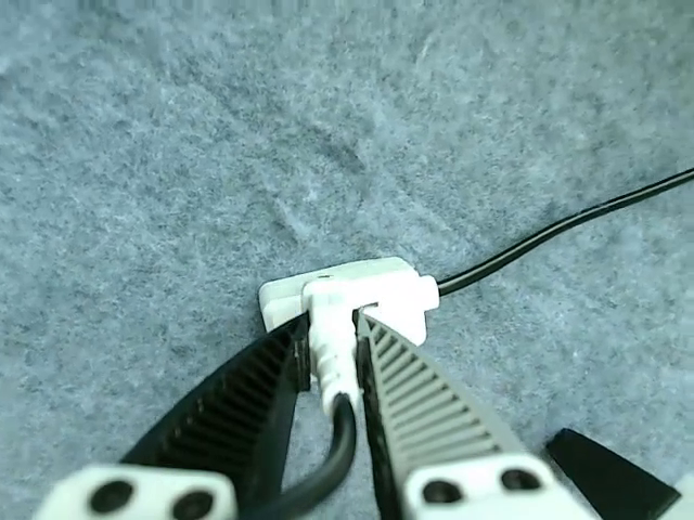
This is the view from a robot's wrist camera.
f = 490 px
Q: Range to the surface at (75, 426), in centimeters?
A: Roughly 16.2 centimeters.
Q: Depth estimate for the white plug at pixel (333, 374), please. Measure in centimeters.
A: The camera is 11.6 centimeters from the white plug at pixel (333, 374).
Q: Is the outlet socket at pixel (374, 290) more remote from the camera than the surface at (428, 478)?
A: yes
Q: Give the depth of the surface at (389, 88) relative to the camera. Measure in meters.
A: 0.152 meters or so.
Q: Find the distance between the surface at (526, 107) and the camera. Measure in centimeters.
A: The depth is 16.7 centimeters.
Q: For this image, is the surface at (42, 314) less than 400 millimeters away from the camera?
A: yes
